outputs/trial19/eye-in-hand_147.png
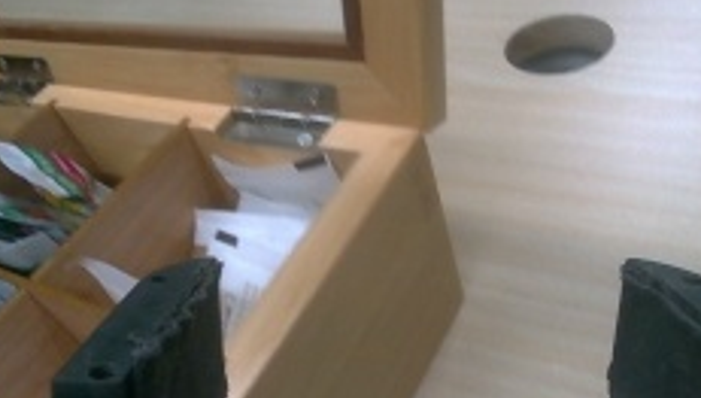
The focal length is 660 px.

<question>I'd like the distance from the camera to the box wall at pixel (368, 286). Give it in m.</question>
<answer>0.168 m</answer>
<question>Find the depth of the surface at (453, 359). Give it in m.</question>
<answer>0.211 m</answer>
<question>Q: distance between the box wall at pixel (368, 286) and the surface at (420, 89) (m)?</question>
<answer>0.053 m</answer>
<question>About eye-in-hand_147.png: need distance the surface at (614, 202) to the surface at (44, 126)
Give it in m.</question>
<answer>0.210 m</answer>
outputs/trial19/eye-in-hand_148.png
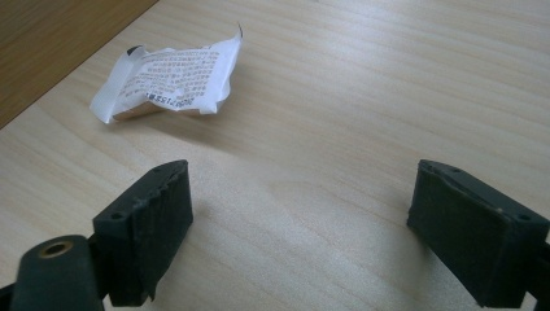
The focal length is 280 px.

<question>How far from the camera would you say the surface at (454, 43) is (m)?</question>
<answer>0.151 m</answer>
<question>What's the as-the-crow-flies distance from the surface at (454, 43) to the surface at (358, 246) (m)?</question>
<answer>0.126 m</answer>
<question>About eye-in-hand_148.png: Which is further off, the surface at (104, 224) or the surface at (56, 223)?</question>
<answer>the surface at (56, 223)</answer>
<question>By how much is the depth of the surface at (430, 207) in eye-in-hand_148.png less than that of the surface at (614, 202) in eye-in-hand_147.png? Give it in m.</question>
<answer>0.160 m</answer>
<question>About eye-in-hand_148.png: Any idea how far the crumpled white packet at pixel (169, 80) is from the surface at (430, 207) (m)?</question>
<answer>0.106 m</answer>
